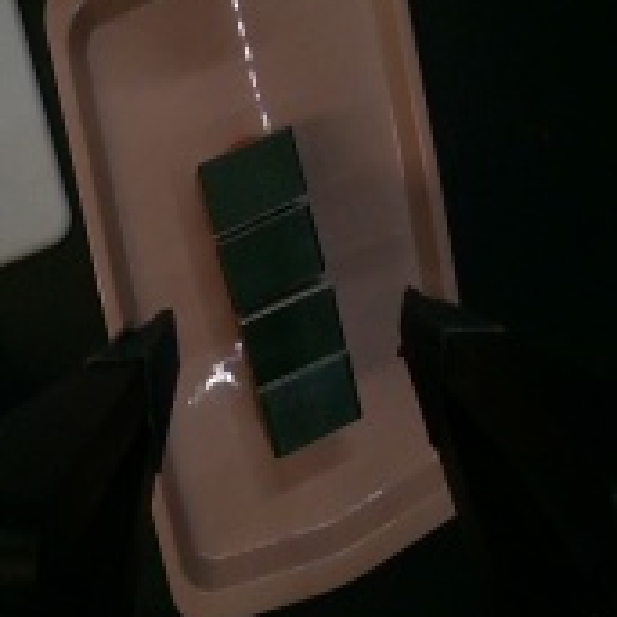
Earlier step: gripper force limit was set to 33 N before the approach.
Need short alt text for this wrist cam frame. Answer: Four dark green blocks sit in a row on a pink tray between two black gripper fingers.
Who's closer to the camera, the surface at 66,463 or the pink tray at 153,92? Answer: The surface at 66,463
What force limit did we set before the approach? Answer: The gripper force limit was set to 33 N.
What depth would a depth sensor at the camera report for the point at 279,297? Answer in millimeters. Answer: About 222 mm
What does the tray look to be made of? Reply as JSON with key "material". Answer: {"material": "plastic"}
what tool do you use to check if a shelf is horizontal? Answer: A spirit level.
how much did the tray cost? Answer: Can't tell from a photo.
